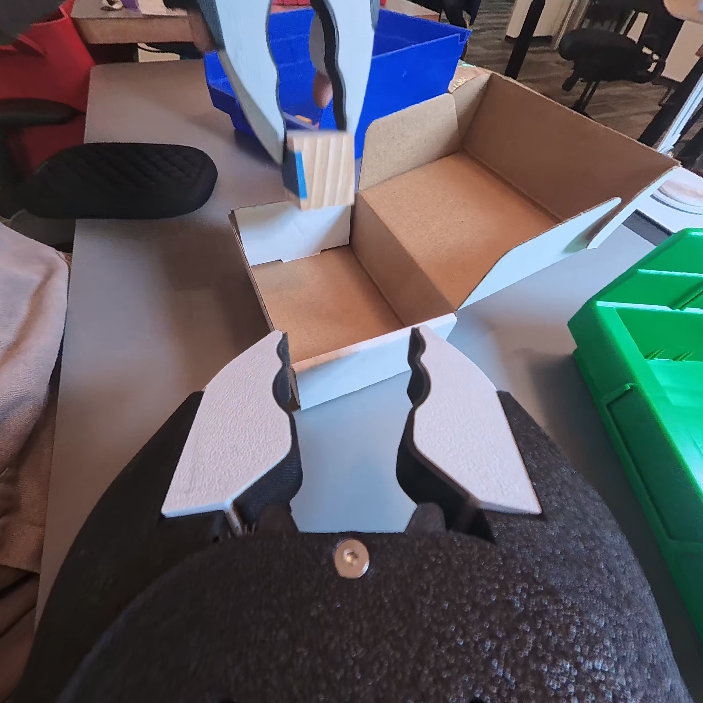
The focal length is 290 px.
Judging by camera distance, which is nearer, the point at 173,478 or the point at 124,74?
the point at 173,478

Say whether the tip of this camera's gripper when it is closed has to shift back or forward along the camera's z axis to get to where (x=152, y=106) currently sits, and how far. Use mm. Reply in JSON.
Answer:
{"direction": "forward", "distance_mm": 311}

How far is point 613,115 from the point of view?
258.0cm

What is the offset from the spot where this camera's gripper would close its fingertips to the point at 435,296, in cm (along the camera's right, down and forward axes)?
(5.6, -2.8, 5.1)

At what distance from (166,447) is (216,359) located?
0.15 meters

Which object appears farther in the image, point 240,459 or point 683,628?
point 683,628

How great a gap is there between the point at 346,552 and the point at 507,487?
0.123ft

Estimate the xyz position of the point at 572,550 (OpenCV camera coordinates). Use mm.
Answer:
(40, 37, 54)

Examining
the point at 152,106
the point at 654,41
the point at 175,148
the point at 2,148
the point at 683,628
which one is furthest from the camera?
the point at 654,41

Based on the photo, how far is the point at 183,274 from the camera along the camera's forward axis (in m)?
0.26

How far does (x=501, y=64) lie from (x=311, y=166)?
455.0 cm

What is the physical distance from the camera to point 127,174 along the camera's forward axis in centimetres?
31.1

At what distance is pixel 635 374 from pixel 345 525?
18.3cm

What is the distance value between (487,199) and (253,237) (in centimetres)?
18.7

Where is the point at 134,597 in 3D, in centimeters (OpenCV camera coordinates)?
(-3.5, 4.0, 4.8)

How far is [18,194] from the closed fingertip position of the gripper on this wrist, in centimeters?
38.9

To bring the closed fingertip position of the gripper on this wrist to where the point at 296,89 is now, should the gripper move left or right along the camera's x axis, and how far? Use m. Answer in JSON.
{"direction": "left", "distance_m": 0.086}

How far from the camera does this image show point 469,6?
274.0cm

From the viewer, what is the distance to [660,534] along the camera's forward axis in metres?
0.15

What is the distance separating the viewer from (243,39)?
142mm

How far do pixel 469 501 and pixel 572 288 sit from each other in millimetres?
300

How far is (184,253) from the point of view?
0.906ft

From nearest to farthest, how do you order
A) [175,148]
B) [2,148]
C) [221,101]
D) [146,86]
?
[175,148]
[221,101]
[146,86]
[2,148]

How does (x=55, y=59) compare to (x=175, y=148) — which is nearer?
(x=175, y=148)

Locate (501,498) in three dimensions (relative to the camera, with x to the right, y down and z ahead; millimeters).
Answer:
(32, 31, 62)

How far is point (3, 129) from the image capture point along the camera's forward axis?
0.54 m

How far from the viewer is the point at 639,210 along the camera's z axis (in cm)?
35.6
